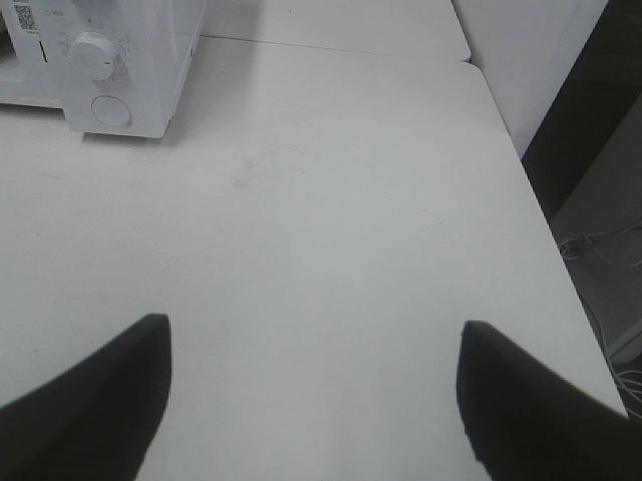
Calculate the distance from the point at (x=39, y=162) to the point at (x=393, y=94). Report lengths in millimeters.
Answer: About 409 mm
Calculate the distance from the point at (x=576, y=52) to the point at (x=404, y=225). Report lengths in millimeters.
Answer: About 273 mm
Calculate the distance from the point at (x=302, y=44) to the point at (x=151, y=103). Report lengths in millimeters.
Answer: About 285 mm
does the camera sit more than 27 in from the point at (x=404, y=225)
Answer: Nope
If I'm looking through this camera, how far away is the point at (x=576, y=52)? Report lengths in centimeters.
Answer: About 54.4 cm
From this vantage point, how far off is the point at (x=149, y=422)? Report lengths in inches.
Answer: About 4.1 in
